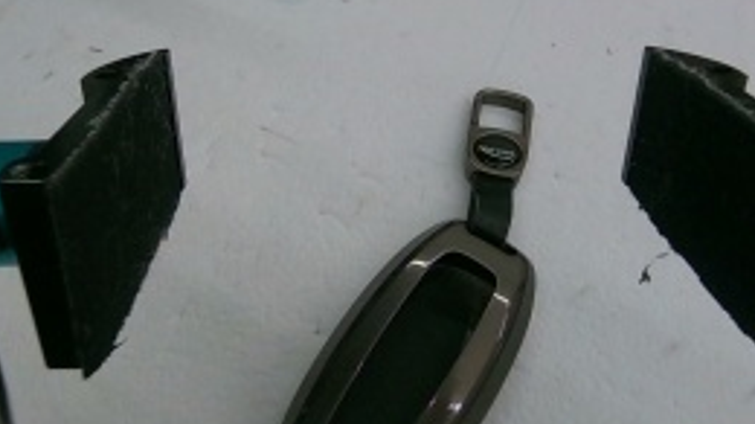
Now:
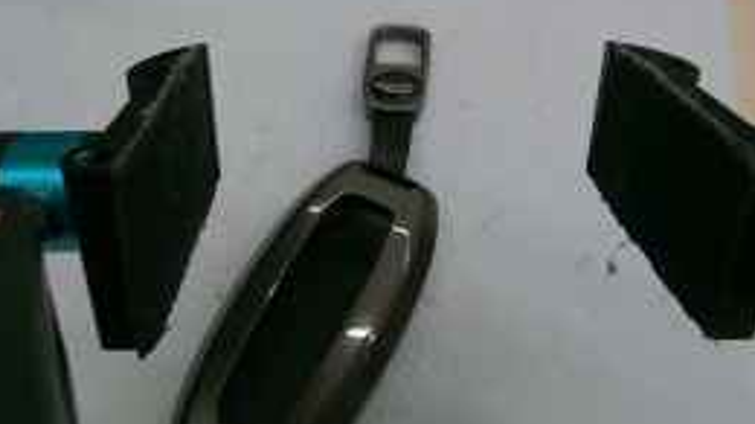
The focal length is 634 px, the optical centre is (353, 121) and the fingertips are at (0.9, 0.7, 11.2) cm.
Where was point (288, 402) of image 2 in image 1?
out of view
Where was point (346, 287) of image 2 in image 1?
[445, 343]
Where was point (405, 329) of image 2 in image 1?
[498, 392]
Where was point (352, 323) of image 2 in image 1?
[452, 380]
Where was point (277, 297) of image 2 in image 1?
[382, 343]
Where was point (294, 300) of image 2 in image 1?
[397, 348]
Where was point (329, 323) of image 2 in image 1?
[430, 376]
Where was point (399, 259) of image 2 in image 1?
[497, 324]
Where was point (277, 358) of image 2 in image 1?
[378, 403]
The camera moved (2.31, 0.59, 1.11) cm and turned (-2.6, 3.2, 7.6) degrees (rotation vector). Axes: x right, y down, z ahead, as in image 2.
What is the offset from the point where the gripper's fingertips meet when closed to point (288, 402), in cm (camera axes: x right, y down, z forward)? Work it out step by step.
Same point in image 1: out of view, so can't triangulate
Depth ≈ 13.7 cm
Right of the camera = (x - centre x) · depth / focal length = (288 - 353) · 13.7 / 634 = -1.4 cm
Down from the camera = (y - centre y) · depth / focal length = (402 - 121) · 13.7 / 634 = 6.1 cm
From the fingertips = (right, down, depth) - fingertips = (-1.4, 6.1, 13.7) - (0.9, 0.7, 11.2) = (-2.3, 5.4, 2.5) cm
Is that point where the fingertips would close? no
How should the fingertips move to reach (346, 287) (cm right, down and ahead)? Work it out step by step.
Same point in image 1: (445, 343)
Lens distortion: small
Without the rotation = (445, 343) rotated by (2.6, -3.2, -7.6) degrees = (434, 298)
Disparity in x = 434 - 346 = 88 px
Pixels from centre = 434 - 353 = 81 px
Depth = (focal length · move right - pixels from centre · move ahead) / disparity = (634 · 2.31 - 81 · 1.11) / 88 = (1464.54 - 89.91) / 88 = 1374.63 / 88 = 15.6 cm
Right of the camera = (x - centre x) · depth / focal length = (346 - 353) · 15.6 / 634 = -0.2 cm
Down from the camera = (y - centre y) · depth / focal length = (287 - 121) · 15.6 / 634 = 4.1 cm
From the fingertips = (right, down, depth) - fingertips = (-0.2, 4.1, 15.6) - (0.9, 0.7, 11.2) = (-1.1, 3.4, 4.4) cm
Is that point where the fingertips would close? no
